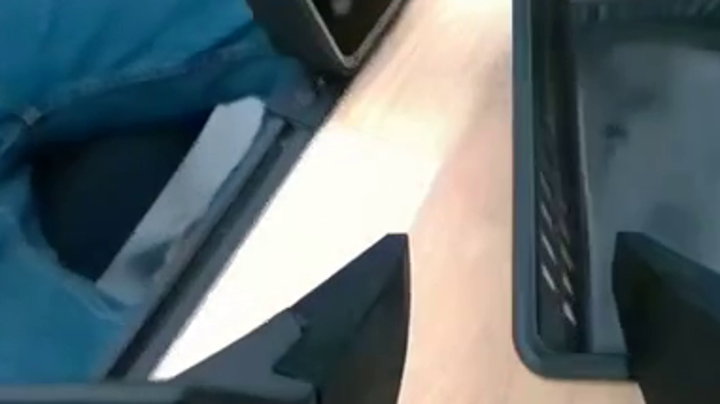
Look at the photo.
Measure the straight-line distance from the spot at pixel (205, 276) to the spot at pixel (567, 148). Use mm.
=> The distance is about 115 mm.
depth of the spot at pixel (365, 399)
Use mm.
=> Roughly 76 mm.
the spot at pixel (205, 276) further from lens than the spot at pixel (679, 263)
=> Yes
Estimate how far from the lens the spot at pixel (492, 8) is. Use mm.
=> I'd say 214 mm.
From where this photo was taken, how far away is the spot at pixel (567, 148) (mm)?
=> It's 175 mm away.
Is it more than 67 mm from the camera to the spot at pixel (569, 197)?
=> Yes
